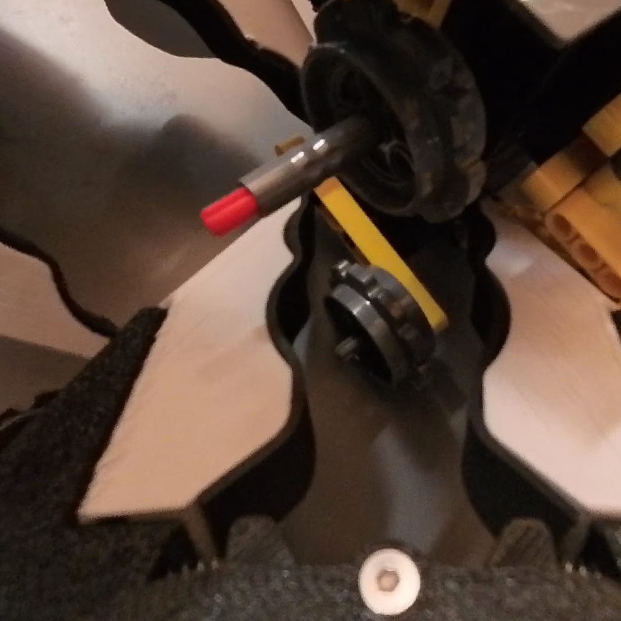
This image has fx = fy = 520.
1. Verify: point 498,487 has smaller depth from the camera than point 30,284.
yes
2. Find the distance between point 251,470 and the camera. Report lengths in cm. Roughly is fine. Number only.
7
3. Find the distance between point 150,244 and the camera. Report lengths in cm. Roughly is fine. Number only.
17
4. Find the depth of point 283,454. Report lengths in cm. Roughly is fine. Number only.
7
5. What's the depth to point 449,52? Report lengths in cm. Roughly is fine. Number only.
7
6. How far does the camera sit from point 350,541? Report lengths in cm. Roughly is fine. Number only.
15
